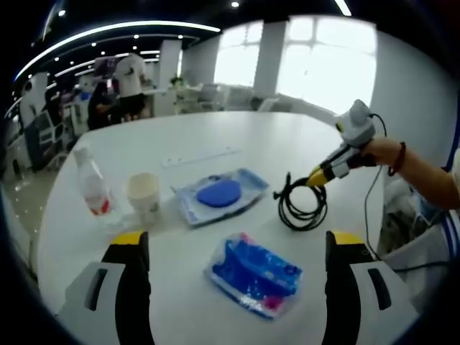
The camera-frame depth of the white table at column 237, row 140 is 0.65m.
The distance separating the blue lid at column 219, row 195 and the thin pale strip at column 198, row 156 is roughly 0.21m.
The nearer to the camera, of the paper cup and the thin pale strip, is the paper cup.
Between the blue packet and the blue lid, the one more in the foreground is the blue packet.
